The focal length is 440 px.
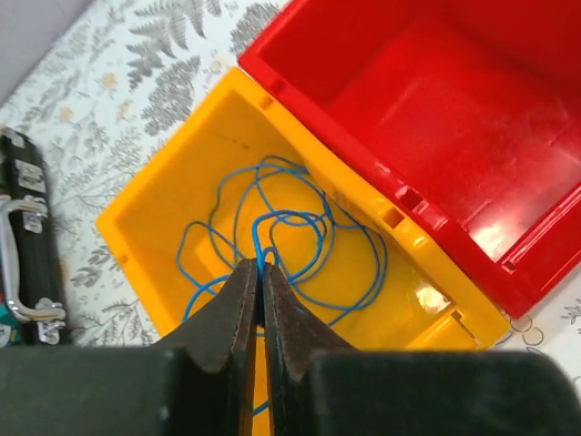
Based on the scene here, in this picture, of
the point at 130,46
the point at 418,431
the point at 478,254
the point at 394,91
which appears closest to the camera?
the point at 418,431

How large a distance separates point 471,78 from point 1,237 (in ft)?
1.103

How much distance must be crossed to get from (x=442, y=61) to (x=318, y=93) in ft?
0.251

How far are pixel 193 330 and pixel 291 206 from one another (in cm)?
19.7

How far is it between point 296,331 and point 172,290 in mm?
155

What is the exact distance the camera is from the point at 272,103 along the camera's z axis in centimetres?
21.5

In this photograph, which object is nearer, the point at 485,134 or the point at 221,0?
the point at 485,134

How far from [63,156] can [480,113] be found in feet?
1.152

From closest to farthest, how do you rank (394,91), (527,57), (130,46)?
(527,57)
(394,91)
(130,46)

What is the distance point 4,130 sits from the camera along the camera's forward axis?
1.251ft

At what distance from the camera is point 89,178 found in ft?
1.223

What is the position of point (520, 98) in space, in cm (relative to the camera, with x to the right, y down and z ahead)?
(12.5, -6.5, 24.4)

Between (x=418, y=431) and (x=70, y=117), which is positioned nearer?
(x=418, y=431)

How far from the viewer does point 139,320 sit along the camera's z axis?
311mm

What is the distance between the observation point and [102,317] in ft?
1.067

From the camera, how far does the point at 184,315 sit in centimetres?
21.7

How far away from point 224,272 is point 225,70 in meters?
0.161

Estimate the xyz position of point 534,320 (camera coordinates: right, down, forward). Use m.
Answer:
(0.118, 0.049, 0.216)

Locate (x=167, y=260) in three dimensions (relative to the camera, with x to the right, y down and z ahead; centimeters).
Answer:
(-7.2, 2.5, 25.1)

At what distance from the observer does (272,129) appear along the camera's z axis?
10.23 inches

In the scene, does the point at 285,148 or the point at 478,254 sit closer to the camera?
the point at 478,254

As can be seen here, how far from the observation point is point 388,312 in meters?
0.240

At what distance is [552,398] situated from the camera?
0.107 feet
